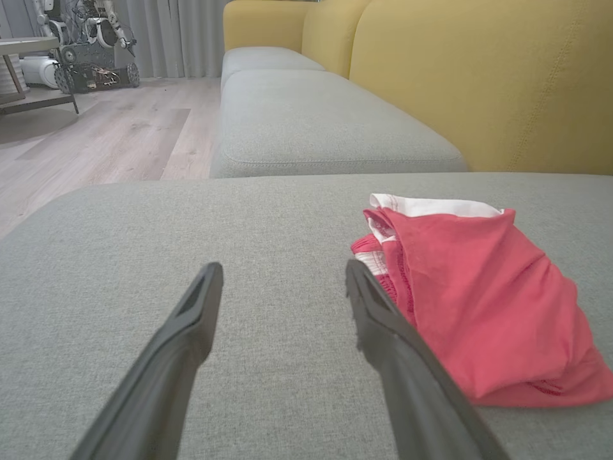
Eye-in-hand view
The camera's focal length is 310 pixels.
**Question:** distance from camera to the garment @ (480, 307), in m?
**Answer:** 0.226

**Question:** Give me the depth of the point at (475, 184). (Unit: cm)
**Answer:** 46.4

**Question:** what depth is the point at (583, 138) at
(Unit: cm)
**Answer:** 64.1

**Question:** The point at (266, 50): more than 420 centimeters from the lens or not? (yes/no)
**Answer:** no

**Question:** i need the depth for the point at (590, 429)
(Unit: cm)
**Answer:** 19.2

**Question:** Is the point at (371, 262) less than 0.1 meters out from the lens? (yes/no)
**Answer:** no

